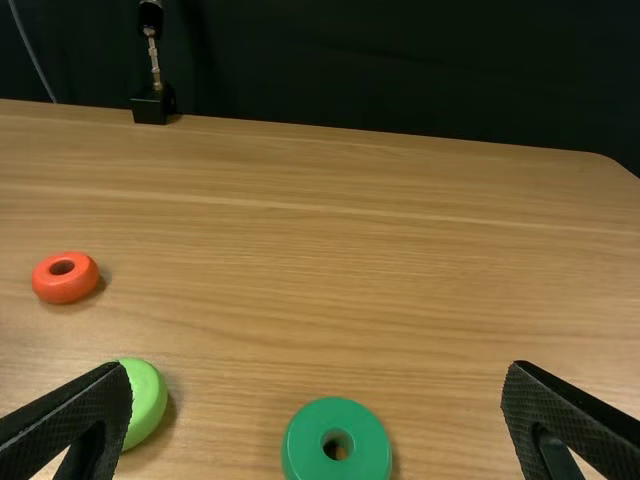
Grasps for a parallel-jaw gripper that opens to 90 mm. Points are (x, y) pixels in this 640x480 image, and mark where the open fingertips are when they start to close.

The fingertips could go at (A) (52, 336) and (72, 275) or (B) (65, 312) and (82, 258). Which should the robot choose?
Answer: B

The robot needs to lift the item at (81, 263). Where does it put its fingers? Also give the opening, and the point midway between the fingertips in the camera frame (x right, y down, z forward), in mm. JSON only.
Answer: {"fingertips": [[19, 301], [113, 269]], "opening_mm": 65, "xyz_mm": [-186, 33, 293]}

